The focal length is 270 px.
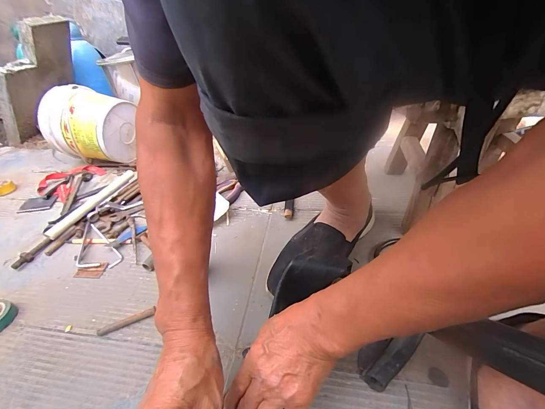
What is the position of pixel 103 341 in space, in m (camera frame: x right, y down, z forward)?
(-0.242, 0.195, 0.381)

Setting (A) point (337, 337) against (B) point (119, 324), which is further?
(B) point (119, 324)

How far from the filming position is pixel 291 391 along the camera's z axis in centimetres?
24.8

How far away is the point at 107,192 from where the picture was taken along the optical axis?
2.074 ft

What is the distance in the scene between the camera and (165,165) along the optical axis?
273 millimetres

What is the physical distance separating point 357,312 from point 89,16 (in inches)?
53.80

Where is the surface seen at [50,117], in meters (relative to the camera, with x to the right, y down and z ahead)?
(-0.562, -0.220, 0.677)

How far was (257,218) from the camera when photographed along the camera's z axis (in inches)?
22.23

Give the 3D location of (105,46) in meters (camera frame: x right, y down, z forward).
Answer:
(-0.673, -0.636, 1.075)

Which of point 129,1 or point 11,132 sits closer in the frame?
point 129,1

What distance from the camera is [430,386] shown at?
1.011 ft

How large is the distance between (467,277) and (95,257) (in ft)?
1.86

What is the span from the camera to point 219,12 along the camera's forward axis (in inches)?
4.54

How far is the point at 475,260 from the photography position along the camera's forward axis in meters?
0.14

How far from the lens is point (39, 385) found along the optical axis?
0.34 meters

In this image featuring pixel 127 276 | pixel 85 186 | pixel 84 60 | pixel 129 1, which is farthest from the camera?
pixel 84 60

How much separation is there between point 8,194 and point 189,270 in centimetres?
74.0

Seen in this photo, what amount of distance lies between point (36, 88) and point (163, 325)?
1022 millimetres

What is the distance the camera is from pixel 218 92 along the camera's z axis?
6.05 inches

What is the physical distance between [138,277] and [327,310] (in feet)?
1.21

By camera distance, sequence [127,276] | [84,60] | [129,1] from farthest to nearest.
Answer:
1. [84,60]
2. [127,276]
3. [129,1]

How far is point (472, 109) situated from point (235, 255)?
39.6cm

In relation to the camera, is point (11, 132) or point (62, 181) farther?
point (11, 132)
